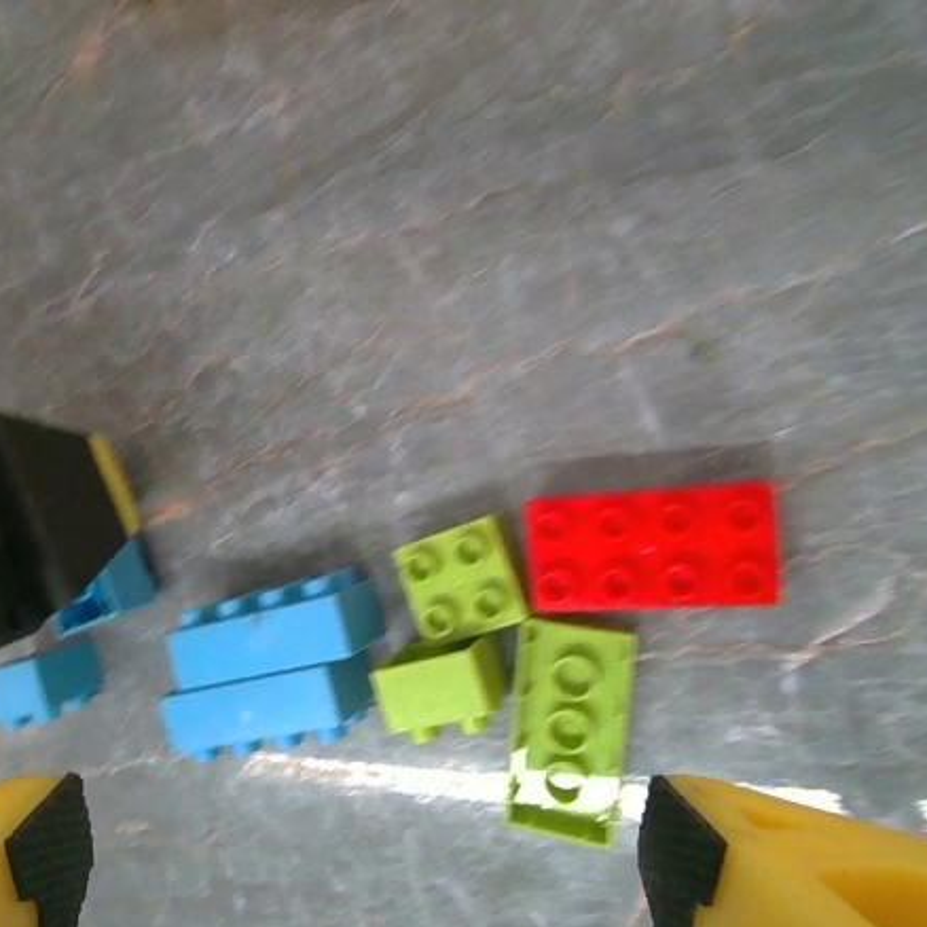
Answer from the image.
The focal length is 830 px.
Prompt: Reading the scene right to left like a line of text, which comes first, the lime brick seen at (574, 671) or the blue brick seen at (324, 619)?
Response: The lime brick.

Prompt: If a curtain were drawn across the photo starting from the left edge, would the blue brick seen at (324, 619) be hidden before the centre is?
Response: Yes.

